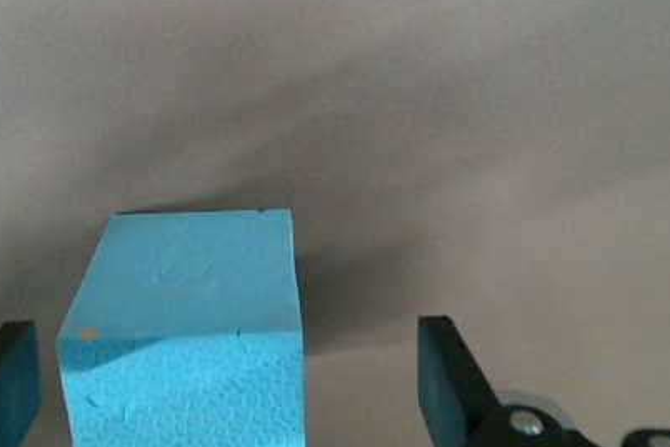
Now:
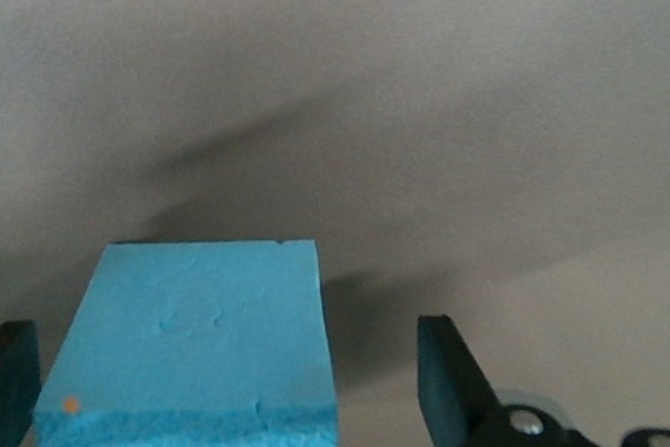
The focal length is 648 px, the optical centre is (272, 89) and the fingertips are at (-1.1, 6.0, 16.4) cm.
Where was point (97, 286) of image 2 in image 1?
[105, 246]
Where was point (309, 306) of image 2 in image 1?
[283, 259]
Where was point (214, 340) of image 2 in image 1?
[203, 286]
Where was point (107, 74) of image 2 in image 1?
[111, 68]
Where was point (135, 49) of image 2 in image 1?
[135, 46]
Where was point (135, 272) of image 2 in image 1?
[137, 236]
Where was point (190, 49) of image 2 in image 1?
[182, 46]
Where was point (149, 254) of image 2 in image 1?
[148, 221]
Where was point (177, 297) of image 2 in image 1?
[173, 254]
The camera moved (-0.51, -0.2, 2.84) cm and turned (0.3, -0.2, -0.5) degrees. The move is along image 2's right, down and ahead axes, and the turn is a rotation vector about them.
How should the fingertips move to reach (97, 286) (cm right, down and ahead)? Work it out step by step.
In image 1: (105, 246)
Lens distortion: small
With the camera's turn undone = (105, 246) rotated by (-0.3, 0.2, 0.5) degrees = (106, 248)
Parallax in y = 248 − 286 = -38 px
Pixels from centre = 248 − 89 = 159 px
Depth = (focal length × move down − pixels from centre × move ahead) / parallax = (648 × (-0.2) − 159 × 2.84) / (-38) = (-129.6 − 451.56) / (-38) = -581.16 / (-38) = 15.3 cm
Right of the camera = (x − centre x) × depth / focal length = (97 − 272) × 15.3 / 648 = -4.1 cm
Down from the camera = (y − centre y) × depth / focal length = (286 − 89) × 15.3 / 648 = 4.7 cm
From the fingertips = (right, down, depth) − fingertips = (-4.1, 4.7, 15.3) − (-1.1, 6.0, 16.4) = (-3.0, -1.3, -1.1) cm
Between the fingers? maybe
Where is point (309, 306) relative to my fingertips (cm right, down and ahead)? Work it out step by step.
In image 1: (283, 259)
Lens distortion: small
With the camera's turn undone = (283, 259) rotated by (-0.3, 0.2, 0.5) degrees = (284, 263)
Parallax in y = 263 − 306 = -43 px
Pixels from centre = 263 − 89 = 174 px
Depth = (focal length × move down − pixels from centre × move ahead) / parallax = (648 × (-0.2) − 174 × 2.84) / (-43) = (-129.6 − 494.16) / (-43) = -623.76 / (-43) = 14.5 cm
Right of the camera = (x − centre x) × depth / focal length = (309 − 272) × 14.5 / 648 = 0.8 cm
Down from the camera = (y − centre y) × depth / focal length = (306 − 89) × 14.5 / 648 = 4.9 cm
From the fingertips = (right, down, depth) − fingertips = (0.8, 4.9, 14.5) − (-1.1, 6.0, 16.4) = (1.9, -1.1, -1.9) cm
Between the fingers? maybe
